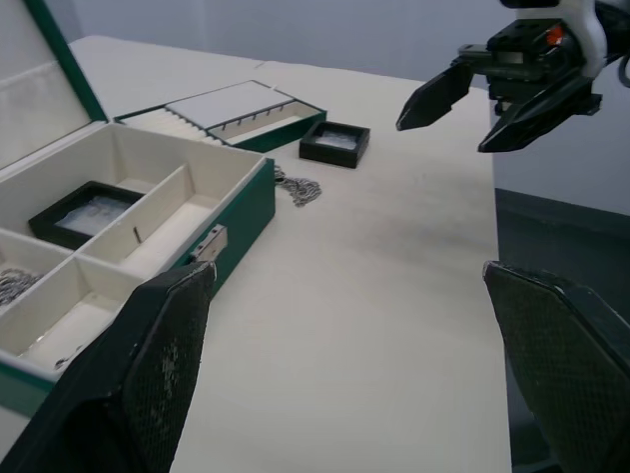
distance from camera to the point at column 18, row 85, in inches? 11.6 inches
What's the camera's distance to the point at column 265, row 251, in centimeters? 32.0 centimeters
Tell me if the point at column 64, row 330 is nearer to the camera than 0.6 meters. yes
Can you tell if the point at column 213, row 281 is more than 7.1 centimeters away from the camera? yes
